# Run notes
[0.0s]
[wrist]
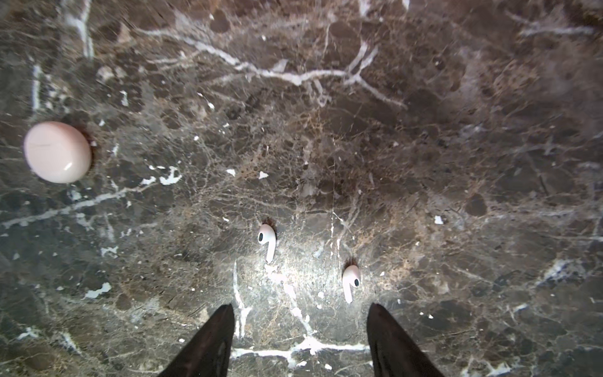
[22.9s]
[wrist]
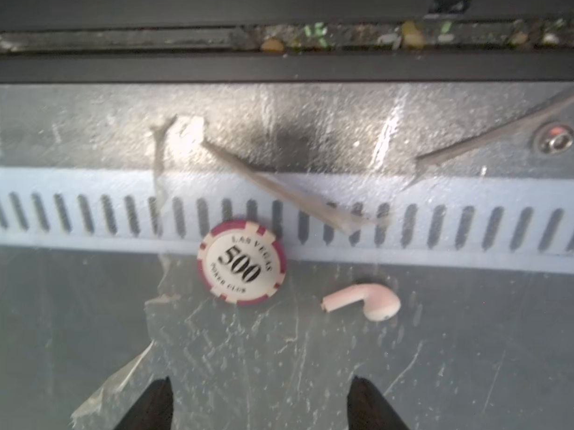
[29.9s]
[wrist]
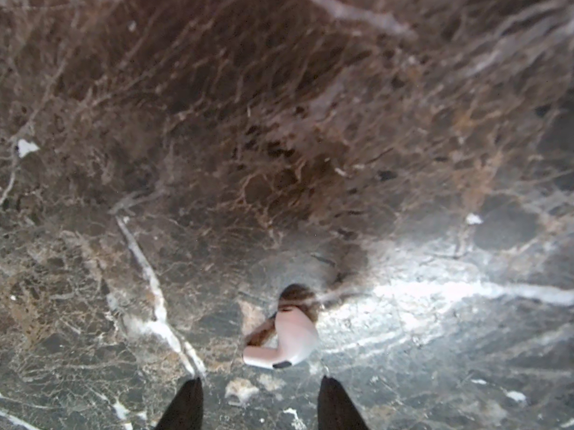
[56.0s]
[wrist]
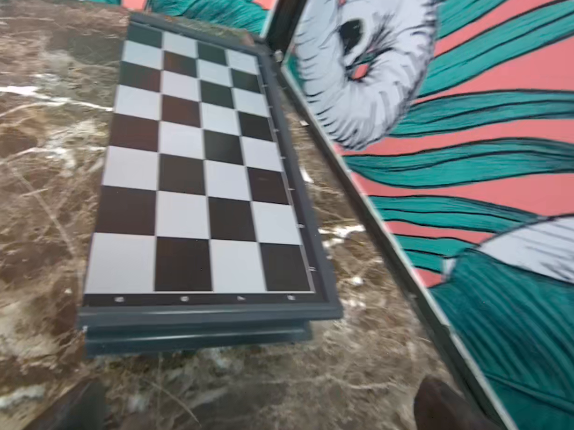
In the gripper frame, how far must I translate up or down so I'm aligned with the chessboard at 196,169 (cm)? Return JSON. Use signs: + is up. {"up_cm": 2.5}
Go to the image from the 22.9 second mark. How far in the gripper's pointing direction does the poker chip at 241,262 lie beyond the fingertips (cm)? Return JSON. {"result_cm": 5.6}
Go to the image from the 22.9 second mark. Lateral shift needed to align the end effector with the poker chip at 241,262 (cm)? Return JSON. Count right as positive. {"right_cm": -0.6}
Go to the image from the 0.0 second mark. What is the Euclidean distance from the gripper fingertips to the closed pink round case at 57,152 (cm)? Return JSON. {"result_cm": 23.5}
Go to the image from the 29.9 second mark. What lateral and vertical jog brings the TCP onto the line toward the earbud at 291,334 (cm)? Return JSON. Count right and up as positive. {"right_cm": 1.3, "up_cm": 0.5}
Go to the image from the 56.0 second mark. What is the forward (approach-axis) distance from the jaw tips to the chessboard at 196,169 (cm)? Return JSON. {"result_cm": 12.0}
